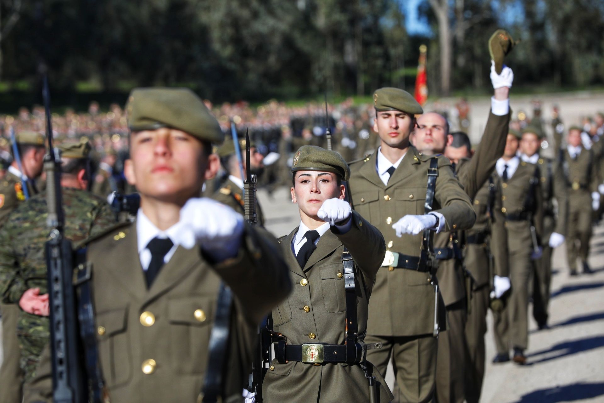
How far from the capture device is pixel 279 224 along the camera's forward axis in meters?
36.7

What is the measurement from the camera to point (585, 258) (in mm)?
26719

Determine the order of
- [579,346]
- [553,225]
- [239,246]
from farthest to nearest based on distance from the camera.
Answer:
[553,225] > [579,346] > [239,246]

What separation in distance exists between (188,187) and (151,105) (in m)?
0.29

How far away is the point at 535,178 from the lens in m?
17.8

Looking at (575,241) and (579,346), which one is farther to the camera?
(575,241)

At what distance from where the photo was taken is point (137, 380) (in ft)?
16.6

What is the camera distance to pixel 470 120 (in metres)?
76.9

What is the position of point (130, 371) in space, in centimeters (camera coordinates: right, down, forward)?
(-53, 53, 511)

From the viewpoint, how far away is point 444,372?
11.7 m

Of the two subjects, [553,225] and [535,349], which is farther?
[553,225]

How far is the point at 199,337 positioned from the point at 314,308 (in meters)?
2.89

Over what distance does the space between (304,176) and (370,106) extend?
2736 inches

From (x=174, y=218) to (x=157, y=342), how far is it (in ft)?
1.34

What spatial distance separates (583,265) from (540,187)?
9269 mm

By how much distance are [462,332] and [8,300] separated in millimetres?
4764

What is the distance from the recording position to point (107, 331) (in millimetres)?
5160

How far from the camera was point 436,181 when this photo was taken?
1025 cm

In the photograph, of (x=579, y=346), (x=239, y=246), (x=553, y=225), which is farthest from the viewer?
(x=553, y=225)

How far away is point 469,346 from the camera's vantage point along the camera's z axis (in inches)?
545

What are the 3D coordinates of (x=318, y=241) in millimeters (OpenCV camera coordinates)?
(80, 195, 8086)

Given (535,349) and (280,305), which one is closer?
(280,305)

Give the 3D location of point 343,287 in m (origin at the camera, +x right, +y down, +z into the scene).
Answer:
(0.20, 0.41, 7.90)
